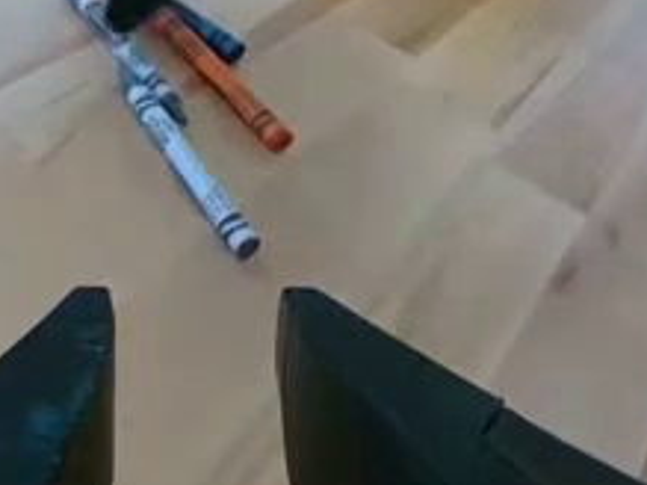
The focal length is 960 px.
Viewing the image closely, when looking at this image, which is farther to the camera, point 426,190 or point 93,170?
point 426,190

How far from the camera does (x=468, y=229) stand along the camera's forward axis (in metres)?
0.341

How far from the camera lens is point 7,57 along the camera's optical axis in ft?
1.056

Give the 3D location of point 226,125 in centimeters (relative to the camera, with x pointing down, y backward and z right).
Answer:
(-4.1, -33.9, -3.5)

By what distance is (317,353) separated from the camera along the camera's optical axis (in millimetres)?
90

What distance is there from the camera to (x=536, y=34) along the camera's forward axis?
0.481m

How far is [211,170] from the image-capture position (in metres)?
0.317

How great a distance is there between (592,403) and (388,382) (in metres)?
0.228

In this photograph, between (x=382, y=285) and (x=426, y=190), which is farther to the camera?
(x=426, y=190)

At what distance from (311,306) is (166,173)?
21.5cm

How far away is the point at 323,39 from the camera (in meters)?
0.410

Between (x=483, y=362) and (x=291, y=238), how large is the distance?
0.218 ft

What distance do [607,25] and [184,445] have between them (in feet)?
1.212

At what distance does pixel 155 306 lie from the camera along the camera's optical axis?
0.263 m

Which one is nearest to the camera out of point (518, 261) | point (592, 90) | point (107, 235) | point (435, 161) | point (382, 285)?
point (107, 235)

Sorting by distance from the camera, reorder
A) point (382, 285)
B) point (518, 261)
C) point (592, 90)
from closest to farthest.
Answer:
point (382, 285)
point (518, 261)
point (592, 90)

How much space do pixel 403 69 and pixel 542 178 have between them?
74 mm

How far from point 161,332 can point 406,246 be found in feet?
0.321

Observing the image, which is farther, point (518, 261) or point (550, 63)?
point (550, 63)

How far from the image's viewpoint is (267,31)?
1.307 ft

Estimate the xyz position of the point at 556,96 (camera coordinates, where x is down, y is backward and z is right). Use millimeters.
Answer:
(-64, -439, 98)

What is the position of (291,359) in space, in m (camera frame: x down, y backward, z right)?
(0.011, -0.097, -0.004)

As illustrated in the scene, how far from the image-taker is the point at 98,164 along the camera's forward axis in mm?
298
